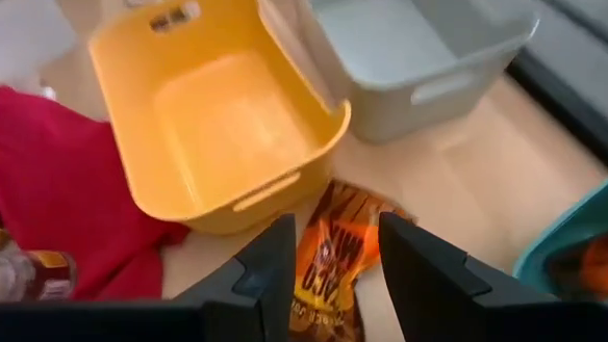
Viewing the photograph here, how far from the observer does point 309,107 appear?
27.6 centimetres

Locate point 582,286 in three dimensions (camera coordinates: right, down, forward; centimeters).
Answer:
(15.6, 6.5, 18.7)

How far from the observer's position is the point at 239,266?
6.9cm

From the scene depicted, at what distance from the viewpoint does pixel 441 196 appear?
0.265 metres

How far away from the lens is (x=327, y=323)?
0.220m

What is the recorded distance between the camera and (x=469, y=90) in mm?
256

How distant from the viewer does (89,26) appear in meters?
0.407

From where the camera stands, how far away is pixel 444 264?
0.229 feet

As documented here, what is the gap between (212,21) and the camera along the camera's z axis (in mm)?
327

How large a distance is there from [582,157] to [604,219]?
0.307ft

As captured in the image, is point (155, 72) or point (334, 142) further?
point (155, 72)

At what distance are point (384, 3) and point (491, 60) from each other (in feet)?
0.574

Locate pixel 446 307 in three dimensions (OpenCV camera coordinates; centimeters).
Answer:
(2.8, 2.7, 6.5)

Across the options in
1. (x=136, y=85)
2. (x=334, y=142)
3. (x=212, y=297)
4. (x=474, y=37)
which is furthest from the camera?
(x=136, y=85)

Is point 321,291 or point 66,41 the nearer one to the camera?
point 321,291

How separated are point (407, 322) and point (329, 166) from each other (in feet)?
0.533

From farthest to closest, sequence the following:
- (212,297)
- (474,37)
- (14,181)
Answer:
(474,37)
(14,181)
(212,297)

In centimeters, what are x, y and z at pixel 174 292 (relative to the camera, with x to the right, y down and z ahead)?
(-9.7, 9.1, 25.1)

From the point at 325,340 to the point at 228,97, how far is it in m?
0.231

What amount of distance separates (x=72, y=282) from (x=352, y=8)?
360 millimetres

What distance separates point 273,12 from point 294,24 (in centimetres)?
3.3

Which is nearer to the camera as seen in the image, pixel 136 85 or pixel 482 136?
pixel 482 136

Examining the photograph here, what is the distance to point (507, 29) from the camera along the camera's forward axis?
0.841ft
